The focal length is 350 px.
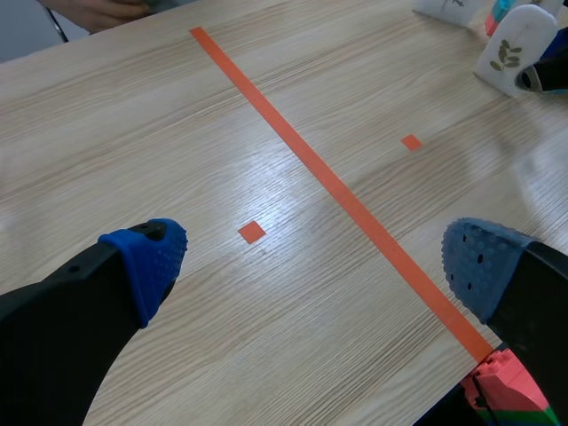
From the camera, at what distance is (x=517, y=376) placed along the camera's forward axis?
258 mm

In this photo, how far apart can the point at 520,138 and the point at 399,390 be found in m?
0.336

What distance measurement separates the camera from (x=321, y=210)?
1.174 ft

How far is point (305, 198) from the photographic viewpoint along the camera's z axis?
1.196 feet

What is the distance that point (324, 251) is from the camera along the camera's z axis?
1.101 ft

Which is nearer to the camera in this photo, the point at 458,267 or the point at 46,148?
the point at 458,267

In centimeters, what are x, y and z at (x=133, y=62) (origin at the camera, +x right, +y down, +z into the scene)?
(-20.5, -21.1, 46.2)

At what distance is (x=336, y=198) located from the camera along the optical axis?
36.6 cm

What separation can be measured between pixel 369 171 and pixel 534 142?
213mm

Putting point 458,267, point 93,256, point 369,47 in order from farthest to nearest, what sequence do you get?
point 369,47 → point 458,267 → point 93,256

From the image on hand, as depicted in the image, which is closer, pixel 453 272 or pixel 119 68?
pixel 453 272

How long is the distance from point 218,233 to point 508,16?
410 millimetres

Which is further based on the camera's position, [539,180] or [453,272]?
[539,180]

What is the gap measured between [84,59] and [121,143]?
0.549 ft

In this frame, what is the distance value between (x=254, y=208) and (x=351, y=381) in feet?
0.601

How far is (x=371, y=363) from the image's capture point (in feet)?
0.943

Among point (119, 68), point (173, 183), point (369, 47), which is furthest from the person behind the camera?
point (369, 47)

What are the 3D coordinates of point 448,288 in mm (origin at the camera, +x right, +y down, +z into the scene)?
(150, 64, 321)

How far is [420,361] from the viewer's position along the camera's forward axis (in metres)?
0.289

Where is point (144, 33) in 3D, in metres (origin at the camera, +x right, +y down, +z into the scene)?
(-0.204, -0.267, 0.492)

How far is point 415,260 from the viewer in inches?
13.15

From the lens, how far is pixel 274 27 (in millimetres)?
510

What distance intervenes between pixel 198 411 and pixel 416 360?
18.1 centimetres
